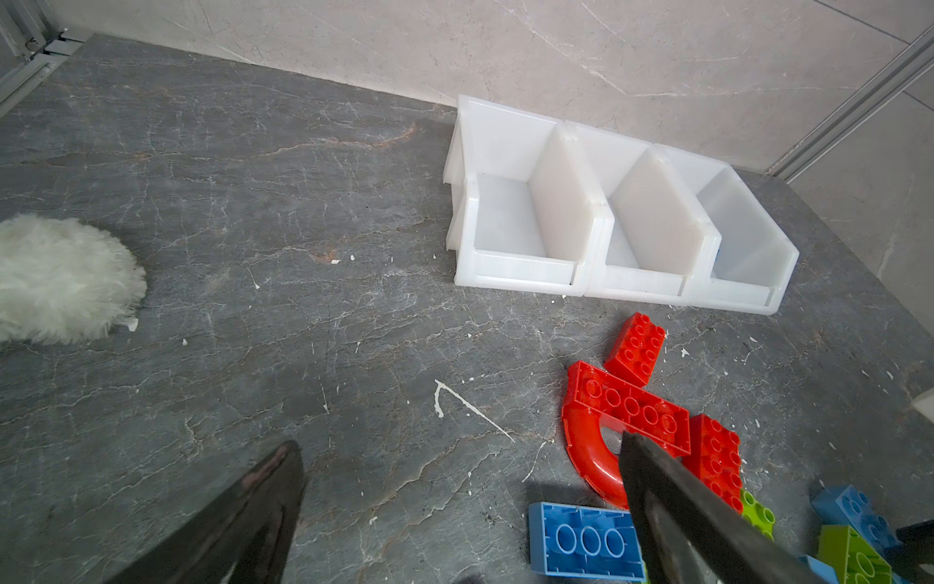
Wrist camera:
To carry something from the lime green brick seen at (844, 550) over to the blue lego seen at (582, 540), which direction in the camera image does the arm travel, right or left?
left
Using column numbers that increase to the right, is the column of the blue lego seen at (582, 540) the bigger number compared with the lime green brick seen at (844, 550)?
no
